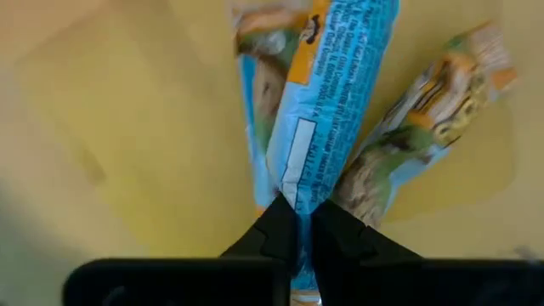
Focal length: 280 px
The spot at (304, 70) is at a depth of 3.2 inches.
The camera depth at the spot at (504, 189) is 5.7 inches.
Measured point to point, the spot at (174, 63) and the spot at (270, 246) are 4.4 inches apart.
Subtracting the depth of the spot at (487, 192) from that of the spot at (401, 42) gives -1.0 inches.
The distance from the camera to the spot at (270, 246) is 2.5 inches.
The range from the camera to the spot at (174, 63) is 5.4 inches.
